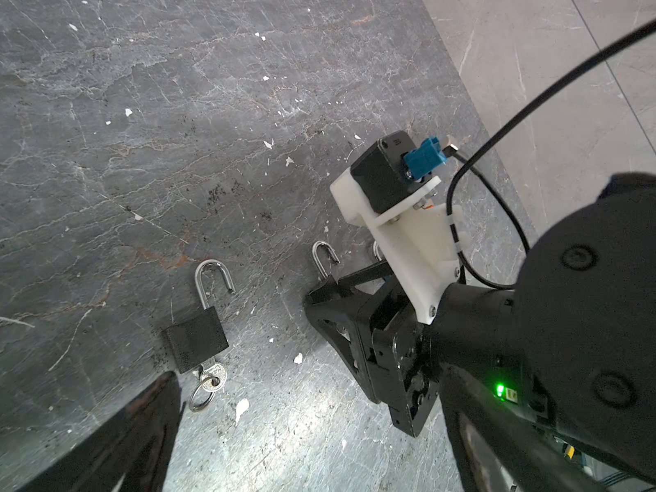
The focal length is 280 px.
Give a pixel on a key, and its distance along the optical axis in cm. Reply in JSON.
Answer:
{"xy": [215, 377], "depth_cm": 18.4}

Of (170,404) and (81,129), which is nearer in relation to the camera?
(170,404)

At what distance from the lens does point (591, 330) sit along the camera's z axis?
0.225 ft

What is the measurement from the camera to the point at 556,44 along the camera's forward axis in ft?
1.663

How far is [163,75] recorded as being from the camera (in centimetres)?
21.6

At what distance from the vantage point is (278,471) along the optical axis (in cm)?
19.4

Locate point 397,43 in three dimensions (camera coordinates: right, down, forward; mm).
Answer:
(116, -323, 461)

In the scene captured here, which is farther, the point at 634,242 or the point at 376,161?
the point at 376,161

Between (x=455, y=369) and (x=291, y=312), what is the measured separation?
0.156 meters

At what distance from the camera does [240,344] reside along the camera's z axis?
200 millimetres

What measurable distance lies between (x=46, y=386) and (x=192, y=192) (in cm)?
13.3

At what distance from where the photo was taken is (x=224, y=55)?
0.836ft

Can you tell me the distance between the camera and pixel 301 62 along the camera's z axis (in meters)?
0.314

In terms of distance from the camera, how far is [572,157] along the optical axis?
1.777 feet

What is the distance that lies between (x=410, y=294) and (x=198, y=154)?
0.189 m

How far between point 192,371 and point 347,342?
10.6cm

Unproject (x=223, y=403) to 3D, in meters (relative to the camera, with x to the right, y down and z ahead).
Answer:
(-0.071, 0.098, 0.185)

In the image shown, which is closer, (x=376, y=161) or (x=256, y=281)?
(x=376, y=161)
